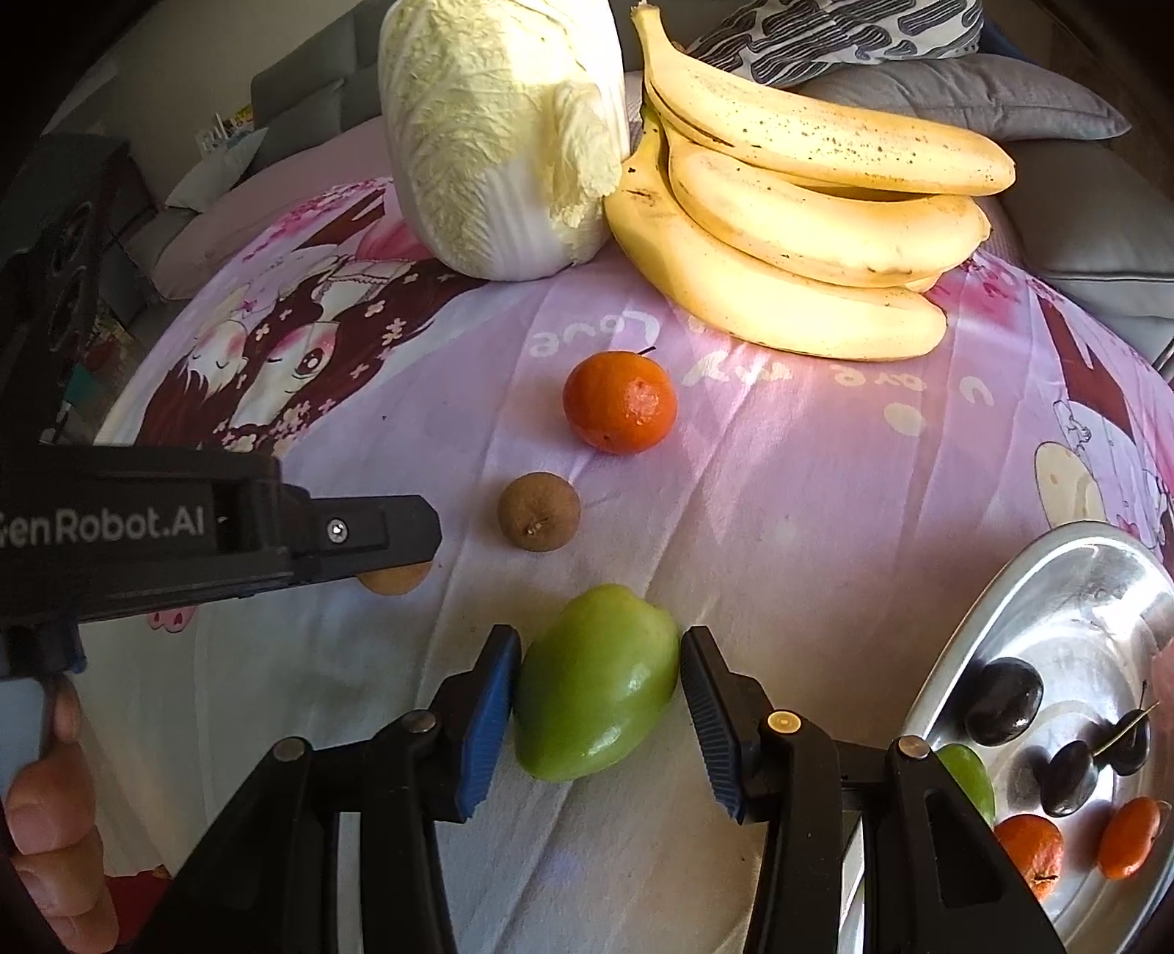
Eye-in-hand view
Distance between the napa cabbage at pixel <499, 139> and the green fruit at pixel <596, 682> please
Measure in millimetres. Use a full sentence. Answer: In the real scene, the napa cabbage at pixel <499, 139> and the green fruit at pixel <596, 682> are separated by 178 mm, point to point.
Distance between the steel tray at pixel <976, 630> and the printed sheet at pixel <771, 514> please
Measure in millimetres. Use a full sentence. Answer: In the real scene, the steel tray at pixel <976, 630> and the printed sheet at pixel <771, 514> are separated by 76 mm, point to point.
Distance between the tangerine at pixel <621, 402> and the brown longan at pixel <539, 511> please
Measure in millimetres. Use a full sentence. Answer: In the real scene, the tangerine at pixel <621, 402> and the brown longan at pixel <539, 511> are separated by 42 mm, point to point.
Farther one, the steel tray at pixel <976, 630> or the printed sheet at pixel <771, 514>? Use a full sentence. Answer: For the steel tray at pixel <976, 630> versus the printed sheet at pixel <771, 514>, the deeper object is the printed sheet.
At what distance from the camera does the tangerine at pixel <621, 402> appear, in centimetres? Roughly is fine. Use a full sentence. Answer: The tangerine at pixel <621, 402> is at a depth of 14 cm.
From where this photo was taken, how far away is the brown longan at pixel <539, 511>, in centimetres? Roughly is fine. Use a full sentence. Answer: The camera is separated from the brown longan at pixel <539, 511> by 13 cm.
